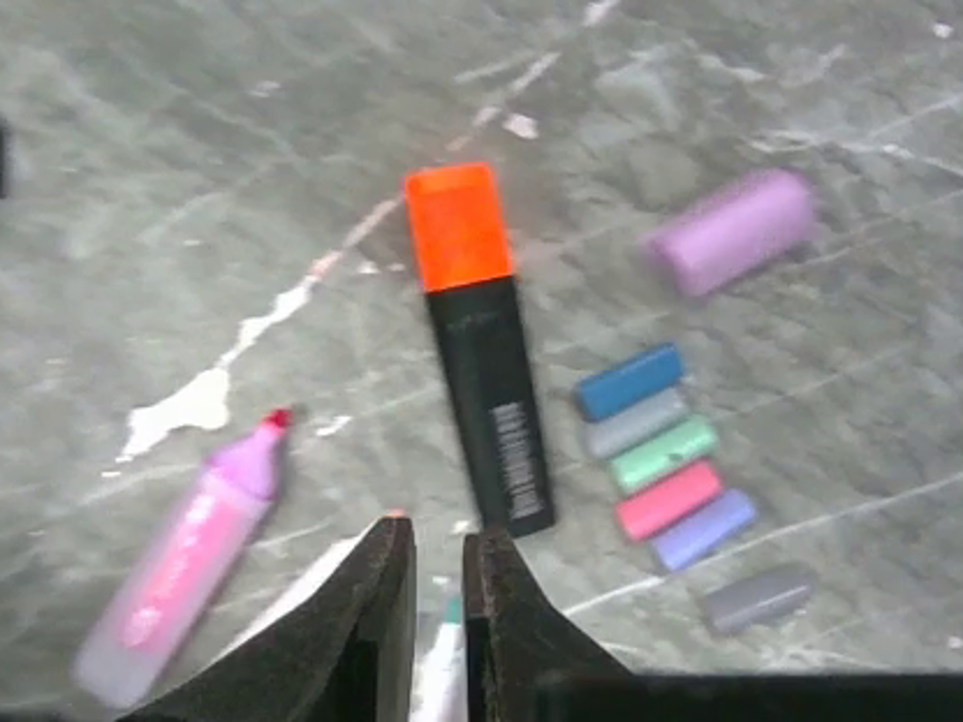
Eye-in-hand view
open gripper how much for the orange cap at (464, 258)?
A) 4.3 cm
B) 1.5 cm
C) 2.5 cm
C)
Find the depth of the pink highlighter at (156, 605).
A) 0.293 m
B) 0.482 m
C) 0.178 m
A)
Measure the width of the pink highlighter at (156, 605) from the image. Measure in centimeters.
2.1 cm
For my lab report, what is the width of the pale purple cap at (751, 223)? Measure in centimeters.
2.3 cm
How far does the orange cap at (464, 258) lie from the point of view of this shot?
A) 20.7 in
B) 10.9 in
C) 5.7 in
B)
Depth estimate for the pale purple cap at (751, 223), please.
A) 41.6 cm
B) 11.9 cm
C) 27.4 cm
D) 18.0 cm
C)
